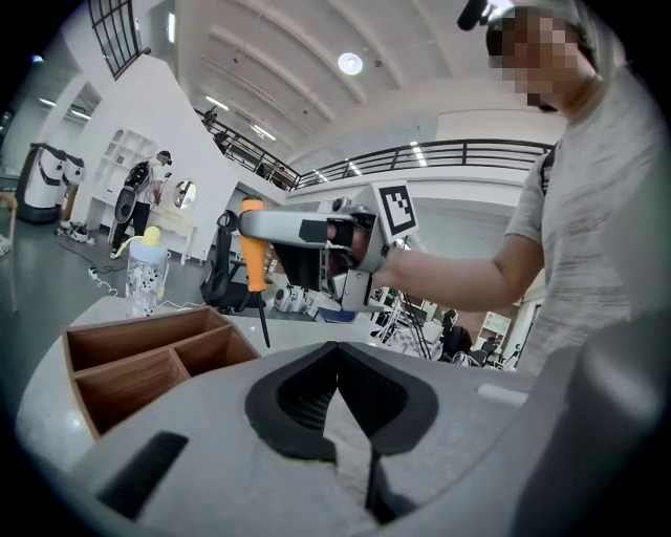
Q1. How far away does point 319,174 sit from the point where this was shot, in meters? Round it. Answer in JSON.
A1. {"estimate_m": 4.15}

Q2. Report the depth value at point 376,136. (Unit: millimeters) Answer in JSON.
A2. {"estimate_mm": 3248}

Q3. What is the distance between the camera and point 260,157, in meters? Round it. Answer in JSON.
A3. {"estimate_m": 4.12}

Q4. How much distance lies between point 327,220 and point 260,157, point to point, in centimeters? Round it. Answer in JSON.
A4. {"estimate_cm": 567}

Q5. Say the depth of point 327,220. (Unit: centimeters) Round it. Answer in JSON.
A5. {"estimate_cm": 14}

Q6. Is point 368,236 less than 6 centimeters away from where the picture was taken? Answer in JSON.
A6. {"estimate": false}

